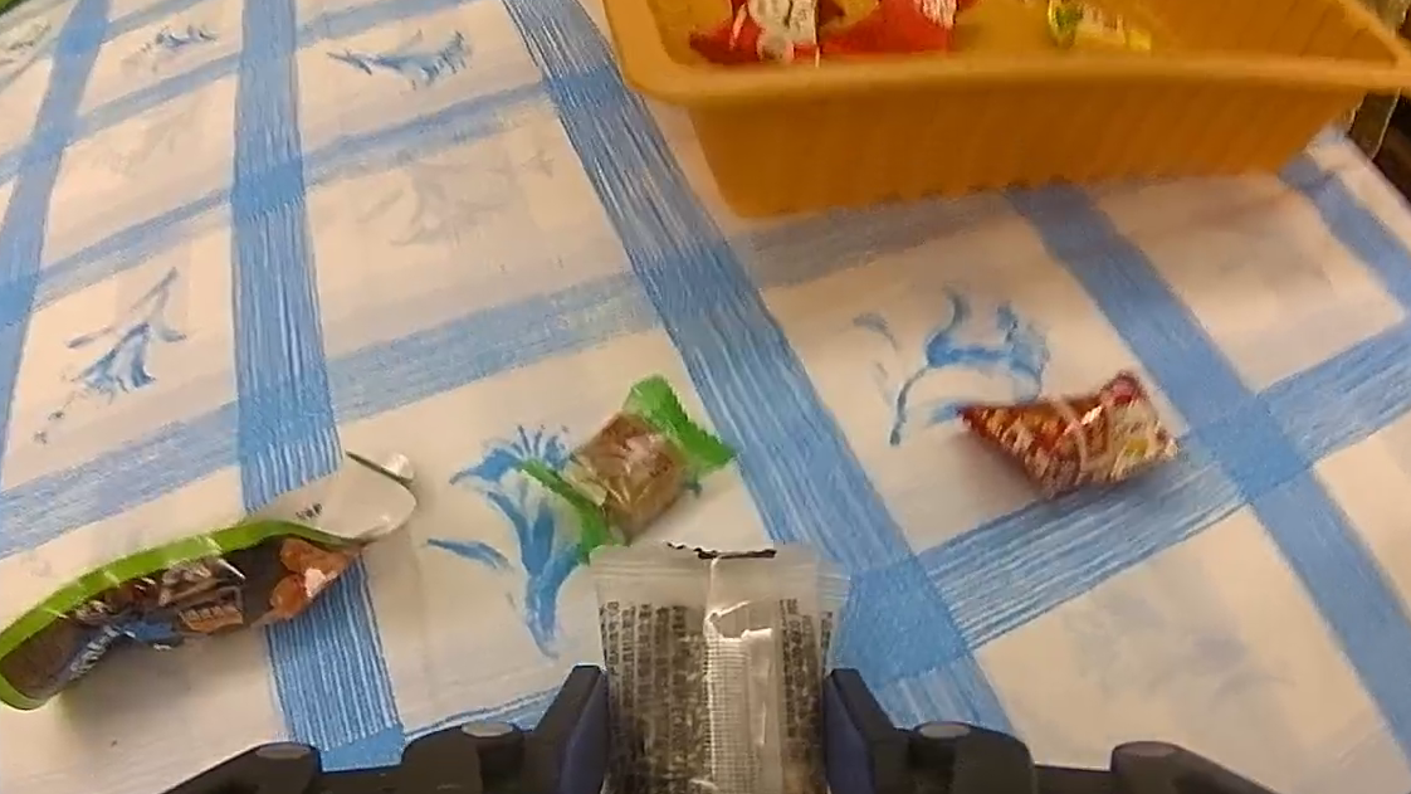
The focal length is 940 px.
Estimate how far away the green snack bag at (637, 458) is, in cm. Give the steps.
Real size ≈ 3.5 cm
Opposite edges: (571, 505), (693, 420)
Size in pixels = √((693 - 571)² + (505 - 420)²) = 149 px
Distance from the camera = focal length · real size / size in pixels = 940 · 3.5 / 149 = 22.1 cm
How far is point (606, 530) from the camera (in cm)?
21.1
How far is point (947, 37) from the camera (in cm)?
31.1
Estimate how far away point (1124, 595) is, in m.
0.20
